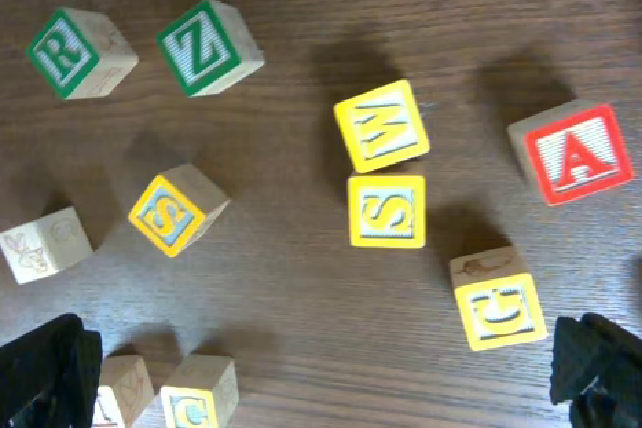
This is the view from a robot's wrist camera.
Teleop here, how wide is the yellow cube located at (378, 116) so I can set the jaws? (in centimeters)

Something like 3.0 centimetres.

